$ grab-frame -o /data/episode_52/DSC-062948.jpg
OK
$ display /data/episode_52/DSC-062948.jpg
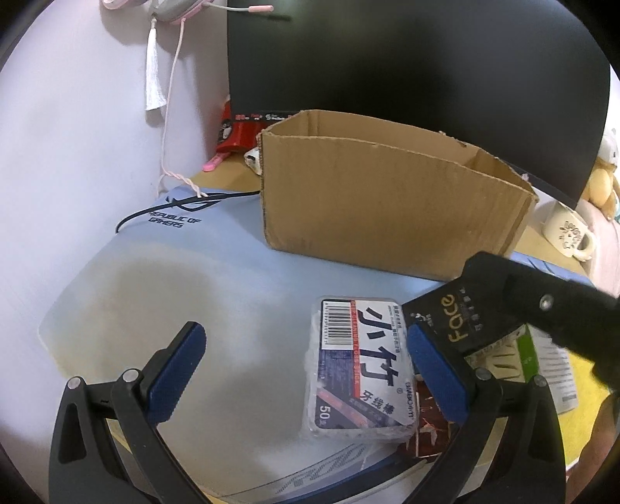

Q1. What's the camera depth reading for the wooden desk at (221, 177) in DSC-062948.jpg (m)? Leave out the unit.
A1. 0.357

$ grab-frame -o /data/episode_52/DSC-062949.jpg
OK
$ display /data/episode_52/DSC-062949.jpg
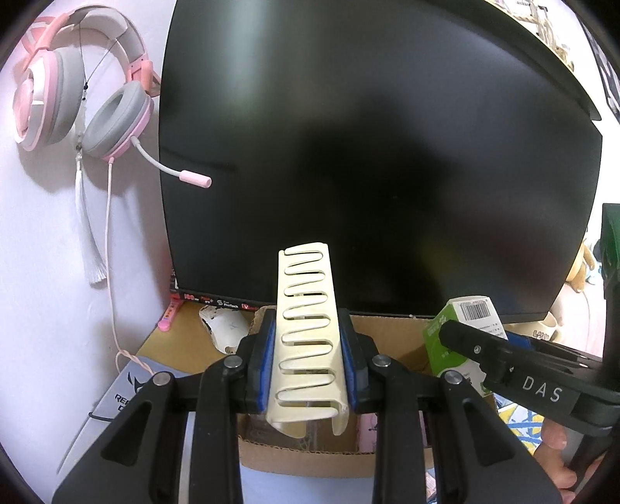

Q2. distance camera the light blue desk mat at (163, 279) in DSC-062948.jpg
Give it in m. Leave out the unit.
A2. 0.182

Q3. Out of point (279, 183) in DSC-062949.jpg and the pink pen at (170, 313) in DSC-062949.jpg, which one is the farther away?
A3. pink pen at (170, 313) in DSC-062949.jpg

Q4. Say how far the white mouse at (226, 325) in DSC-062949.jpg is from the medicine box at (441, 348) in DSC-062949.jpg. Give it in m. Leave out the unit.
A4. 0.282

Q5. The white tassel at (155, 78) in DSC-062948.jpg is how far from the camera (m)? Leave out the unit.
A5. 0.212

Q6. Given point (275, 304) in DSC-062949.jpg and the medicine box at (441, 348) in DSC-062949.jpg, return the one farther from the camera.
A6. point (275, 304) in DSC-062949.jpg

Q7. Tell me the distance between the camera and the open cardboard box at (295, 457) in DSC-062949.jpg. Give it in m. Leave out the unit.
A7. 0.118

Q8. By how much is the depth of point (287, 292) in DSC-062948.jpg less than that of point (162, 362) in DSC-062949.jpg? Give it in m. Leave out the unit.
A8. 0.090

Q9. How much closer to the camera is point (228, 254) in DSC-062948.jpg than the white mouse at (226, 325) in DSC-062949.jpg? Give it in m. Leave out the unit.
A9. 0.114

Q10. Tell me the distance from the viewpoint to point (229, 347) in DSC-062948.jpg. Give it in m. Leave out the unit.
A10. 0.142

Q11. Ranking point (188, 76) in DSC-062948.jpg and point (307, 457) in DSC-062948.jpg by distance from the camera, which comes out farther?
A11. point (188, 76) in DSC-062948.jpg

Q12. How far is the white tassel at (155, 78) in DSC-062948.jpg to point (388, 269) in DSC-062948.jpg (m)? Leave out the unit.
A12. 0.379

